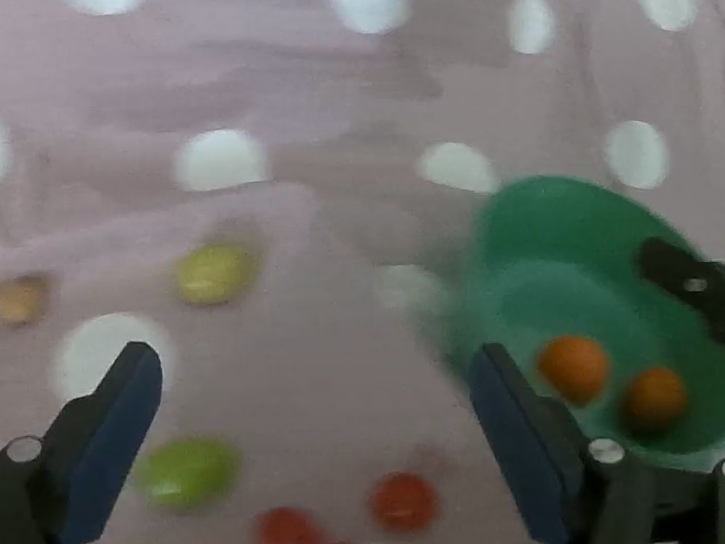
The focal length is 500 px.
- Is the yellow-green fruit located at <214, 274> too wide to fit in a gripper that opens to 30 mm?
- Yes
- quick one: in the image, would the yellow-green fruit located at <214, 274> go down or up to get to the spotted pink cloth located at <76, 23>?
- Up
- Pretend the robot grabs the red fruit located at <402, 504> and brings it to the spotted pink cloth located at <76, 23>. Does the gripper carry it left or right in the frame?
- Left
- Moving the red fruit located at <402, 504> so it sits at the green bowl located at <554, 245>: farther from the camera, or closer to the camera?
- Farther
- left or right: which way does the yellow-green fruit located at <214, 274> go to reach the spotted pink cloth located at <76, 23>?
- Left
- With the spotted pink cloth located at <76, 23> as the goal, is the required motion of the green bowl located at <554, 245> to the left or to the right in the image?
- Left
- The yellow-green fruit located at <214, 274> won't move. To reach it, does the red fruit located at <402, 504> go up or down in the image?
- Up
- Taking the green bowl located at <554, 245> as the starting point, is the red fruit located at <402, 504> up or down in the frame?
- Down
